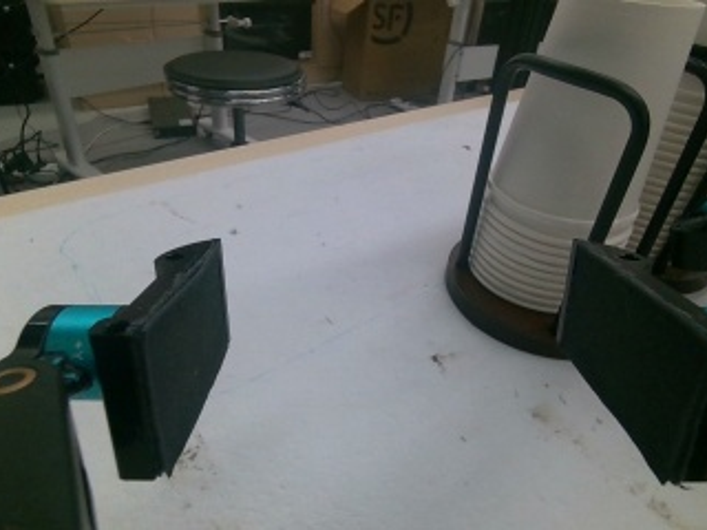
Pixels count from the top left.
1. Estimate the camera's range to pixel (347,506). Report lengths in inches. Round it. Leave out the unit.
7
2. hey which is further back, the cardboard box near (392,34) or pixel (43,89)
cardboard box near (392,34)
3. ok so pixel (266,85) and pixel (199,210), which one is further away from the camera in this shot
pixel (266,85)
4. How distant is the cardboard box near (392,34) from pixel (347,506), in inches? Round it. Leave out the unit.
103
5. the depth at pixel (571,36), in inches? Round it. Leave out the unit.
8
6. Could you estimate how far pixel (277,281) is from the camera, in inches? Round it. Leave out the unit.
11
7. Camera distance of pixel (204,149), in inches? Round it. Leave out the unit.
75
